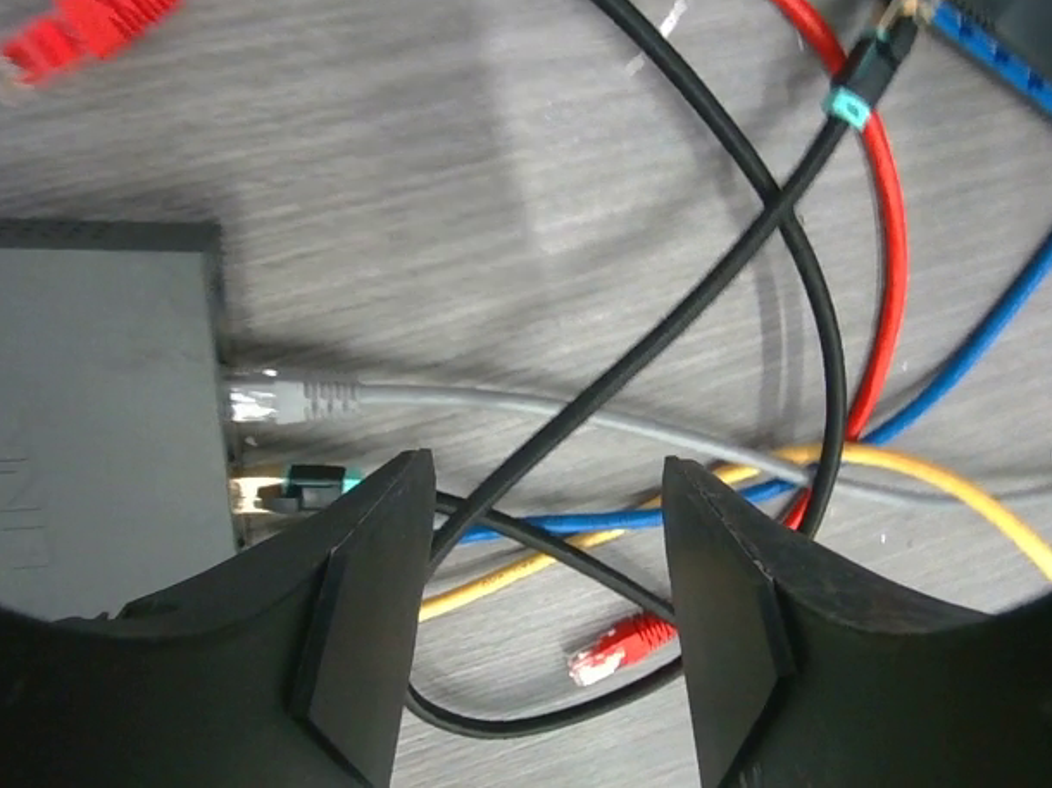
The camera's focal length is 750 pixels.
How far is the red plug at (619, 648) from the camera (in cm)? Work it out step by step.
Physical size ≈ 4.0 cm
Edges: (573, 680), (661, 620)
Size in pixels = sqrt((661 - 573)^2 + (680 - 620)^2) = 107 px
Distance = focal length * physical size / size in pixels = 750 * 4.0 / 107 = 28.0 cm
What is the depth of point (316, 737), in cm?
7.6
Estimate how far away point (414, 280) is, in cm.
20.8
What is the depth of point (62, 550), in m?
0.19
